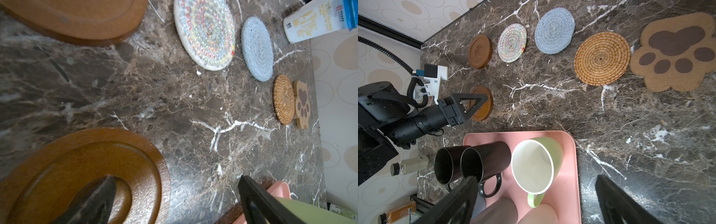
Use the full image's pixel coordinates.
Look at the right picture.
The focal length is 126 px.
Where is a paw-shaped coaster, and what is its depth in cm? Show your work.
Location: (671, 52)
Edge pixels: (672, 17), (672, 87)
Span in pixels = 87 - 17 = 70 px
Actual span ≈ 11.4 cm
Distance = focal length × actual span / span in pixels = 126 × 11.4 / 70 = 20.5 cm
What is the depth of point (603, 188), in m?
0.084
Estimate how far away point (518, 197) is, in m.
0.337
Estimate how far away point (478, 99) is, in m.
0.332
